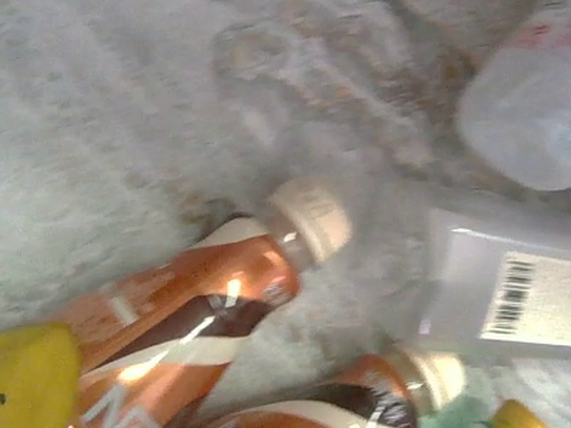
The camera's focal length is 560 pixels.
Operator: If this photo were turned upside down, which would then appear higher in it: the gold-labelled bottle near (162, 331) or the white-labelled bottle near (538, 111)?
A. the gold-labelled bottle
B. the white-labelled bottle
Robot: A
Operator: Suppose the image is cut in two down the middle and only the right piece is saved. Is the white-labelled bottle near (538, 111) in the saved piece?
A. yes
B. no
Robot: A
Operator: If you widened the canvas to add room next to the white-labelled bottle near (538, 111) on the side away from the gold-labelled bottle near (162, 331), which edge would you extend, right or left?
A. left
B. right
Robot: B
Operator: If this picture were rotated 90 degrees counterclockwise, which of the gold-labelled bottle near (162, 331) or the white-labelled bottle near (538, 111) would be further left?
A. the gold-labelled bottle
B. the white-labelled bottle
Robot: B
